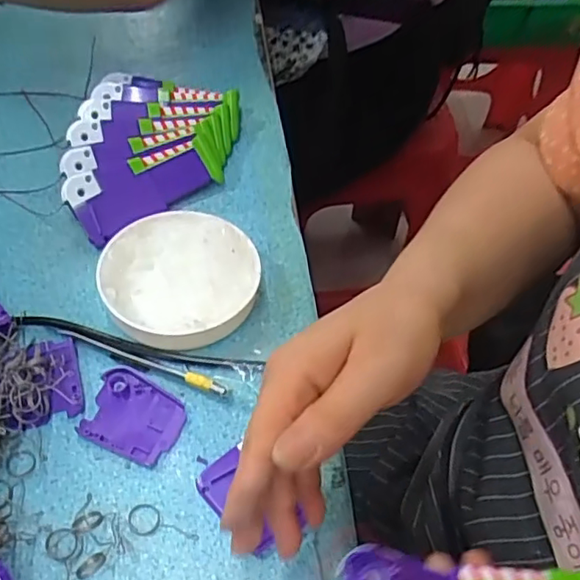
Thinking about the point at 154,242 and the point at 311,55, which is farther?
the point at 311,55

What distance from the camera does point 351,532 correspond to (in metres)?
0.305

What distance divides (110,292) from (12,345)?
7.7 cm

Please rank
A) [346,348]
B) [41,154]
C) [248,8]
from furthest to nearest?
[248,8] → [41,154] → [346,348]

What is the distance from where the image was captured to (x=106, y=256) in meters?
0.384

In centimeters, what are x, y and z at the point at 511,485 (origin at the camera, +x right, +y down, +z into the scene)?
(12.3, 11.3, 33.2)

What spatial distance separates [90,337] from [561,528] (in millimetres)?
294

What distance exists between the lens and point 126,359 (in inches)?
13.83

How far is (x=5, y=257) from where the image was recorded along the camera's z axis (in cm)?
40.6

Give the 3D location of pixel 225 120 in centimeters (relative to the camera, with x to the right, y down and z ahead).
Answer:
(-5.8, -13.2, 48.8)

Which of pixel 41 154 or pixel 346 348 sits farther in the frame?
pixel 41 154

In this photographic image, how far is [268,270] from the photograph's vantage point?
16.40 inches

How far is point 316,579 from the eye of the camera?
28.3cm

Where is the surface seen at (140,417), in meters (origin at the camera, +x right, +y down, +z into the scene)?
(-0.093, 0.078, 0.331)

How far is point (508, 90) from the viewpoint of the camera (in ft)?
5.625

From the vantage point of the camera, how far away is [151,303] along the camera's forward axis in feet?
1.212

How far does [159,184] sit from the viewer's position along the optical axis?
0.440m

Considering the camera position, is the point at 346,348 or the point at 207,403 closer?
the point at 346,348

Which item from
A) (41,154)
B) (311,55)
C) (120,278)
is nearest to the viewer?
(120,278)

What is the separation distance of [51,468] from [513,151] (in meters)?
0.357

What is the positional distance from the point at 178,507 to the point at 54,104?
0.399 m

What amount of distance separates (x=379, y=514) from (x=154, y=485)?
21.6 cm

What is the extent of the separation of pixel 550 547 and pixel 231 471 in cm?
17.6
